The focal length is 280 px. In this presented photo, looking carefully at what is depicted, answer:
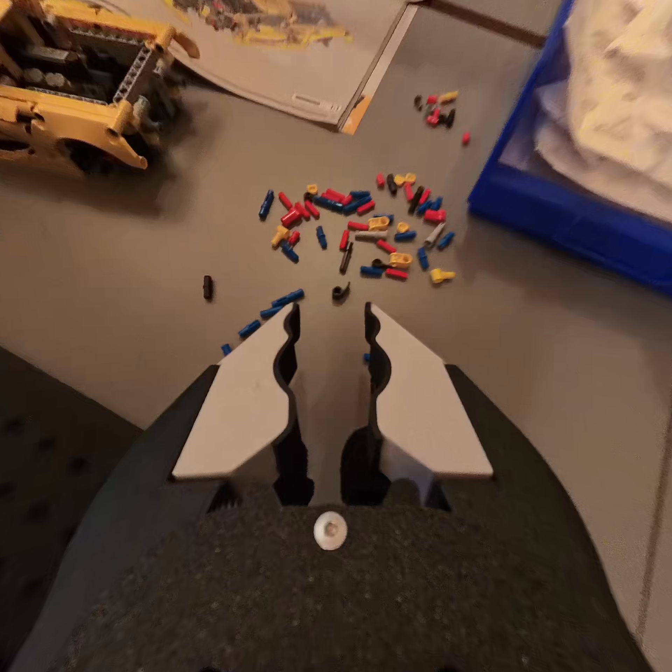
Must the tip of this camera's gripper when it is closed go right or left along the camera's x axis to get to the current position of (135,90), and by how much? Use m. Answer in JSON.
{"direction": "left", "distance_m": 0.137}

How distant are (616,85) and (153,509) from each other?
0.999 ft

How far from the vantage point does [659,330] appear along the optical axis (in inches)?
8.04

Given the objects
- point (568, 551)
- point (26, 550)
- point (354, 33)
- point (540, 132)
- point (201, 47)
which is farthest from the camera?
point (354, 33)

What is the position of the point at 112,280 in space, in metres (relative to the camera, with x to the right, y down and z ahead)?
(-0.157, -0.039, 0.199)

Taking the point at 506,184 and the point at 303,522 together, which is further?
the point at 506,184

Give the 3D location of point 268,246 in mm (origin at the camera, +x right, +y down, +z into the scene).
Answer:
(-50, -67, 211)

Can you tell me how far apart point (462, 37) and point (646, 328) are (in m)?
0.322

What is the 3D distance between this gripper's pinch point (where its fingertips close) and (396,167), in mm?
161

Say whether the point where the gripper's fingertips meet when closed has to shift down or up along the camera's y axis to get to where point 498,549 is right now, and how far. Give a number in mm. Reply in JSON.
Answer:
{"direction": "down", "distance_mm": 51}

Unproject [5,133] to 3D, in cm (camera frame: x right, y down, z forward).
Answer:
(-22.2, -13.6, 18.9)

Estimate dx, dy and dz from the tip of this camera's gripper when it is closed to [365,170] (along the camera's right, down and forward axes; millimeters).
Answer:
(25, -122, 82)

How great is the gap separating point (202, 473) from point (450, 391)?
0.224 feet

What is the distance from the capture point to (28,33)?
19.4cm

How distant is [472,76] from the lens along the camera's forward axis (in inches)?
10.65

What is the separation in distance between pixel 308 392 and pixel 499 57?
37.2cm

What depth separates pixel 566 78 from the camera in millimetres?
170

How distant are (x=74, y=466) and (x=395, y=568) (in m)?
0.182

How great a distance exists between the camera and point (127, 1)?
9.15 inches

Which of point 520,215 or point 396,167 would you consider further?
point 396,167

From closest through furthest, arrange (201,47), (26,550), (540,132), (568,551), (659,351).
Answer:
1. (568,551)
2. (26,550)
3. (540,132)
4. (659,351)
5. (201,47)

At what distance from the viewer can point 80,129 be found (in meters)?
0.179

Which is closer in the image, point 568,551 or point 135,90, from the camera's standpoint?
point 568,551

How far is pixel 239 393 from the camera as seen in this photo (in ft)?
0.271

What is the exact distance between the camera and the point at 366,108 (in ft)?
0.832

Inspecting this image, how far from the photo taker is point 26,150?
0.670ft

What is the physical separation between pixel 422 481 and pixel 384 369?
3.9cm
